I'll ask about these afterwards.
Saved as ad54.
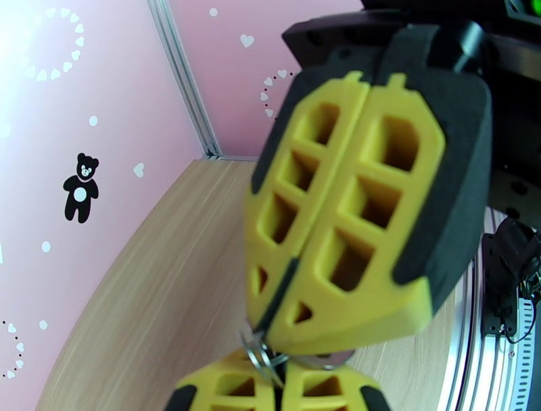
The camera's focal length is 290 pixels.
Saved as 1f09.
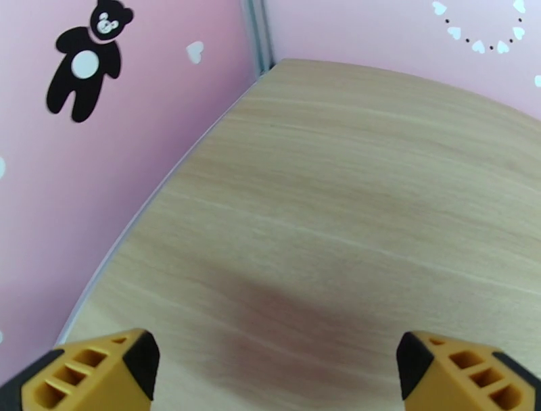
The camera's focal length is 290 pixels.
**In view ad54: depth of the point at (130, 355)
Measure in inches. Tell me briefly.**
I'd estimate 16 inches.

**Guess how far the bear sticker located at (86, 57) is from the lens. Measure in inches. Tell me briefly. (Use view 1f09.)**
It's about 8 inches away.

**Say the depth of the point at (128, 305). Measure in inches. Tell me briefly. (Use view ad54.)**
Approximately 19 inches.

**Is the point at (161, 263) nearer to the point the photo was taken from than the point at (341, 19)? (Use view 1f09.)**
yes

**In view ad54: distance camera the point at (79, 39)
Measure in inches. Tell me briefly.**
It's roughly 16 inches from the lens.

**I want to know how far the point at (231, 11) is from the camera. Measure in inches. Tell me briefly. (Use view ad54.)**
20 inches.

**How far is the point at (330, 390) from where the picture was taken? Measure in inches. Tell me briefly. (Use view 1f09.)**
Close to 6 inches.

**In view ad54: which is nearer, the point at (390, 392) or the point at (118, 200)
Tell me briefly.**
The point at (390, 392) is nearer the lens.

